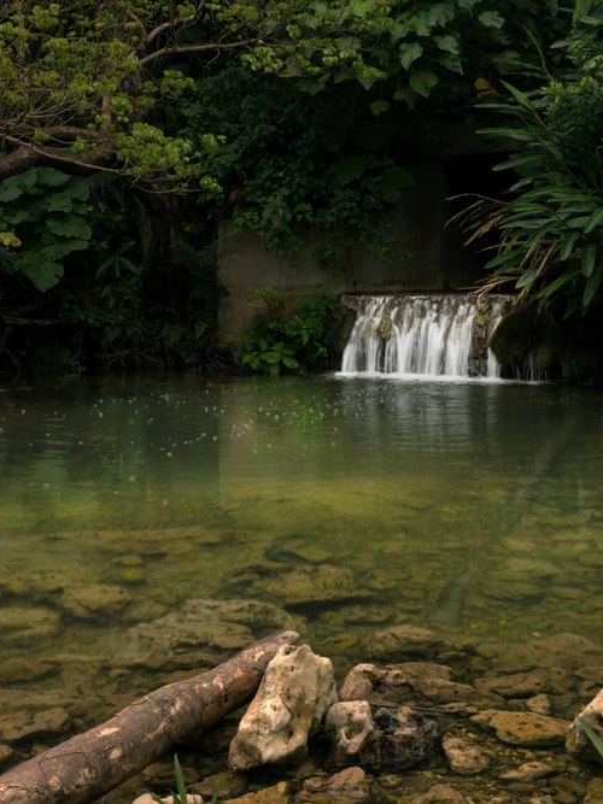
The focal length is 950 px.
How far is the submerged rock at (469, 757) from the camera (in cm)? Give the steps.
Endpoints: (445, 755), (490, 755)
Physical span ≈ 11.9 cm
Apparent span = 490 − 445 = 45 px
Distance from the camera = focal length × physical span ÷ apparent span = 950 × 11.9 ÷ 45 = 251.2 cm
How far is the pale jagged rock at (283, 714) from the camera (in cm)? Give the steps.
Endpoints: (306, 644), (246, 770)
Physical span ≈ 36.7 cm
Apparent span = √((306 − 246)² + (770 − 644)²) = 140 px
Distance from the camera = focal length × physical span ÷ apparent span = 950 × 36.7 ÷ 140 = 249.0 cm
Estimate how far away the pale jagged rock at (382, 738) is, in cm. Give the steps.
Endpoints: (325, 728), (438, 736)
Physical span ≈ 30.3 cm
Apparent span = √((438 − 325)² + (736 − 728)²) = 113 px
Distance from the camera = focal length × physical span ÷ apparent span = 950 × 30.3 ÷ 113 = 254.7 cm
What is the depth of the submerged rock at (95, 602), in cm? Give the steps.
Endpoints: (58, 597), (132, 601)
Physical span ≈ 29.1 cm
Apparent span = √((132 − 58)² + (601 − 597)²) = 74 px
Distance from the camera = focal length × physical span ÷ apparent span = 950 × 29.1 ÷ 74 = 373.6 cm
